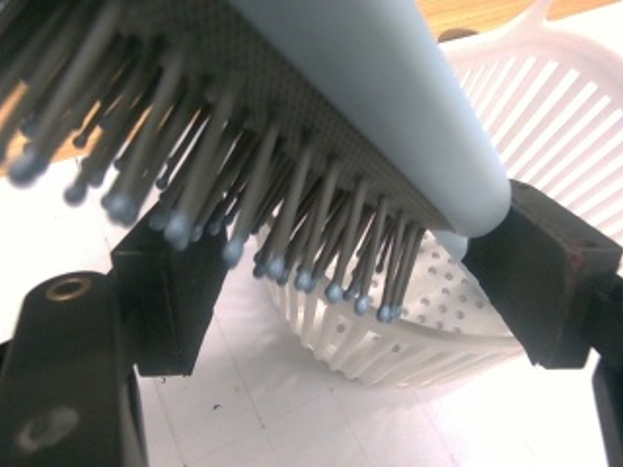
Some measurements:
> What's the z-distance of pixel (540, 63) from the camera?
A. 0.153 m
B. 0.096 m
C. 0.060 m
A
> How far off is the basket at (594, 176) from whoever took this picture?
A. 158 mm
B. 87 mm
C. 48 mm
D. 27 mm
A
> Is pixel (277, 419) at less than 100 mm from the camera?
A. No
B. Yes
A
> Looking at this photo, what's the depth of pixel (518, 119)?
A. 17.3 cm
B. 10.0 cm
A
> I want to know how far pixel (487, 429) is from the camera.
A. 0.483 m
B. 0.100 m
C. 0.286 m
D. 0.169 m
D
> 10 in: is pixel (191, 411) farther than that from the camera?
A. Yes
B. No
B
